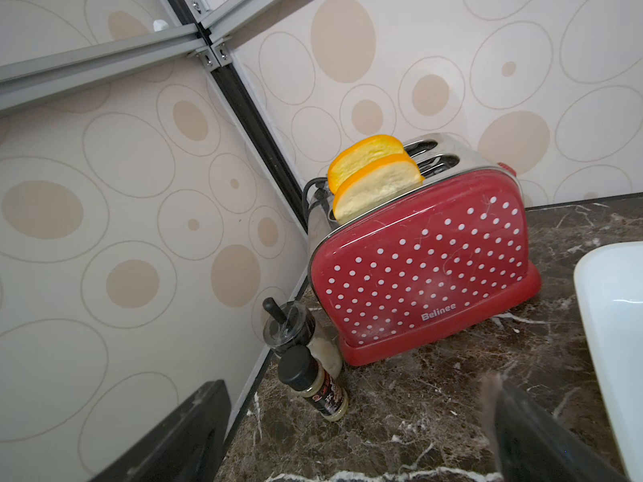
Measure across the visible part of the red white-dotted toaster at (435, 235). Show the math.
True span ≈ 23.2 cm
Edges: (312, 284), (522, 201)
Apparent span = √((522 − 312)² + (284 − 201)²) = 226 px
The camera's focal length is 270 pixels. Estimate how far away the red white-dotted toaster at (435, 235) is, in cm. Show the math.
Depth = focal length × true span / apparent span = 270 × 23.2 / 226 = 27.7 cm
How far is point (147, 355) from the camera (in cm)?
35.5
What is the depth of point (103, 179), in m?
0.332
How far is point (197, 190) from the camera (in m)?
0.438
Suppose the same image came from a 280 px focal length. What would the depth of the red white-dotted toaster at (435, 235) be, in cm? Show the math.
Depth = focal length × true span / apparent span = 280 × 23.2 / 226 = 28.7 cm
